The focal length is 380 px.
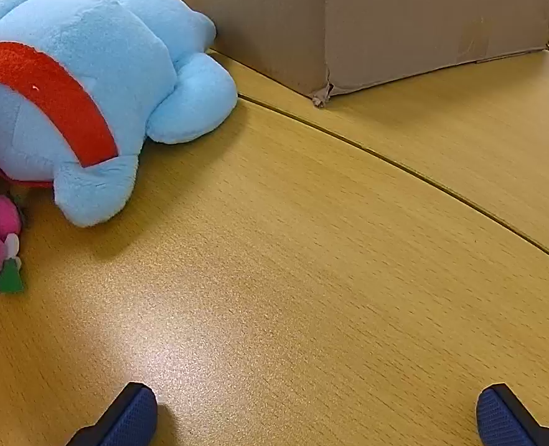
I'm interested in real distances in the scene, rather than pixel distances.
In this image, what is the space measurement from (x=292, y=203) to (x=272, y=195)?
0.43 inches

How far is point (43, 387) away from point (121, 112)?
0.118m

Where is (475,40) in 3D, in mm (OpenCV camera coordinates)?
(153, -153, 253)

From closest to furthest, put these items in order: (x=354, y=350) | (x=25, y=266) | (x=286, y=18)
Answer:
(x=354, y=350), (x=25, y=266), (x=286, y=18)

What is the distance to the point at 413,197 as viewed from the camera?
0.165m

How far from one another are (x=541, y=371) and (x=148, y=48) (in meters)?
0.212

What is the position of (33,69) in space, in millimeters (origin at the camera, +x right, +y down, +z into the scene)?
(-99, -66, 125)

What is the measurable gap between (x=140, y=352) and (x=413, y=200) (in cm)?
12.9

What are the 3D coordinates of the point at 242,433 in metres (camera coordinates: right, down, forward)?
(-0.011, 0.063, 0.103)

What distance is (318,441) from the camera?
9.9 centimetres

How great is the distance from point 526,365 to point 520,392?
0.011 meters

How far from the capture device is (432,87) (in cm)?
24.2

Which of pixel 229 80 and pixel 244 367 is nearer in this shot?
pixel 244 367

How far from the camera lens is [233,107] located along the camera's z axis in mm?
217

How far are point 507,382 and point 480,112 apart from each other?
182mm

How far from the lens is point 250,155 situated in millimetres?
196

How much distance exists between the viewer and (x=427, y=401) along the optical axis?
0.103 m

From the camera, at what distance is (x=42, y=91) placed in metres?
0.130

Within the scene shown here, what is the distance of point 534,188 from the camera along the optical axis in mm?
166

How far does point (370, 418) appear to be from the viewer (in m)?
0.102

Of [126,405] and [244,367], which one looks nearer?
[126,405]

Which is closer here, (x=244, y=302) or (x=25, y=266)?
(x=244, y=302)

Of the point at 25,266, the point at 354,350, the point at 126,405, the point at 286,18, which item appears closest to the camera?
the point at 126,405
